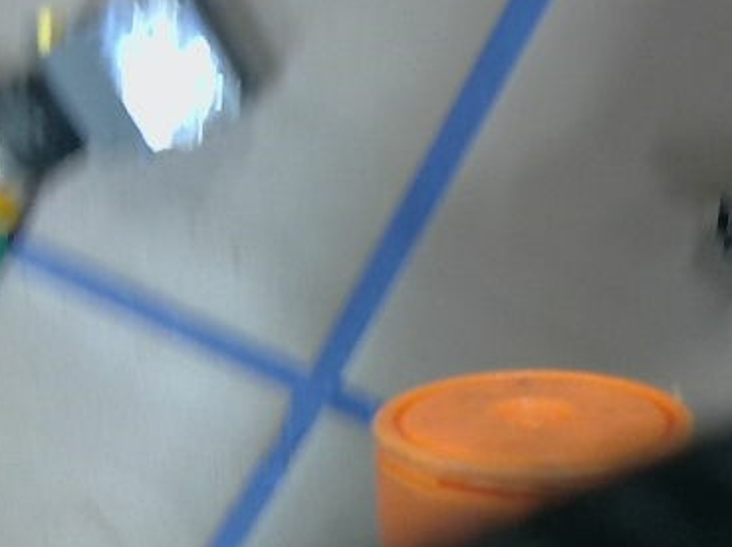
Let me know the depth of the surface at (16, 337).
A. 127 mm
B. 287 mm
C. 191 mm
B.
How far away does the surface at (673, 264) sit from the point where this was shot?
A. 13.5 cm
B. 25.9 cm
B.
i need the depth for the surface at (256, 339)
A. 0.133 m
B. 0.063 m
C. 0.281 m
C.
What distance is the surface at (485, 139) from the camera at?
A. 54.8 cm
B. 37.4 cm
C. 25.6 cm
C.
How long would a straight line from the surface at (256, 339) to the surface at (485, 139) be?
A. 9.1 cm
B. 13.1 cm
A.
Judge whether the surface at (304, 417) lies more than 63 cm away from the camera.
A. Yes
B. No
B.
